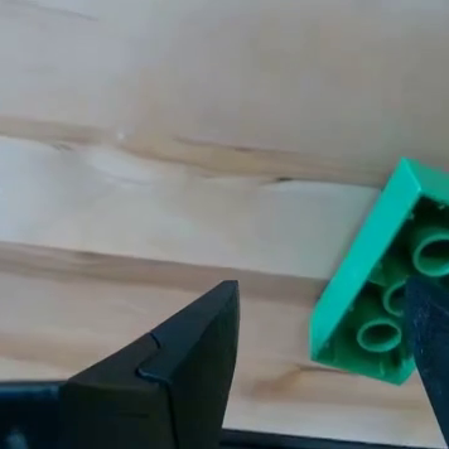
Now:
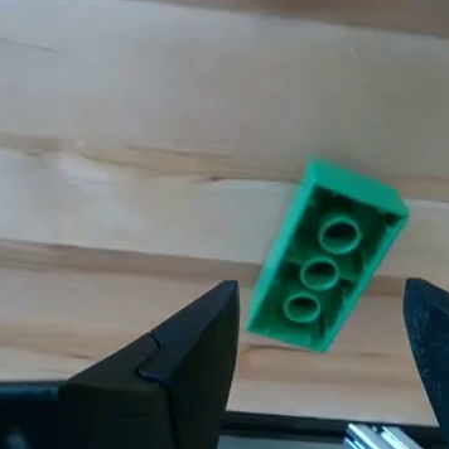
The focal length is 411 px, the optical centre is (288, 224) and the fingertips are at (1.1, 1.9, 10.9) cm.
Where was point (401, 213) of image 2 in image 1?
out of view
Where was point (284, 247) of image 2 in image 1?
[369, 266]
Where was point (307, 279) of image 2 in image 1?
[391, 304]
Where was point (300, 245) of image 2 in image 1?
[388, 264]
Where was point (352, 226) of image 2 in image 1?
out of view
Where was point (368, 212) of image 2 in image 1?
out of view
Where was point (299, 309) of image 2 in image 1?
[374, 337]
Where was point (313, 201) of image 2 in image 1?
[413, 213]
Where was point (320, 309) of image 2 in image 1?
[401, 338]
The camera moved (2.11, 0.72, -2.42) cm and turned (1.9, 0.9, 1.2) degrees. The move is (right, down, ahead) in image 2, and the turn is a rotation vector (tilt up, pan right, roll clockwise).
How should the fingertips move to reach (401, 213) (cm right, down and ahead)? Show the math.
Match in image 1: out of view, so can't triangulate
Depth by eye ≈ 12.9 cm
Right of the camera = (x - centre x) × depth / focal length = (401 - 288) × 12.9 / 411 = 3.5 cm
Down from the camera = (y - centre y) × depth / focal length = (213 - 224) × 12.9 / 411 = -0.3 cm
Offset = (right, down, depth) - fingertips = (3.5, -0.3, 12.9) - (1.1, 1.9, 10.9) = (2.4, -2.2, 2.0) cm
If I closed now, would that point be between the fingertips? no
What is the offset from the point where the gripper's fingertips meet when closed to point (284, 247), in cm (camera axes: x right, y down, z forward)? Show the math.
Match in image 1: (369, 266)
Lens distortion: small
Corrected for the turn = (369, 266) rotated by (-1.9, -0.9, -1.2) degrees = (364, 278)
Shift in x = 364 - 284 = 80 px
Pixels from centre = 364 - 288 = 76 px
Depth = (focal length × move right - pixels from centre × move ahead) / shift = (411 × 2.11 - 76 × (-2.42)) / 80 = (867.21 - (-183.92)) / 80 = 1051.13 / 80 = 13.1 cm
Right of the camera = (x - centre x) × depth / focal length = (284 - 288) × 13.1 / 411 = -0.1 cm
Down from the camera = (y - centre y) × depth / focal length = (247 - 224) × 13.1 / 411 = 0.7 cm
Offset = (right, down, depth) - fingertips = (-0.1, 0.7, 13.1) - (1.1, 1.9, 10.9) = (-1.2, -1.2, 2.2) cm
If I closed now, would that point be between the fingertips? no
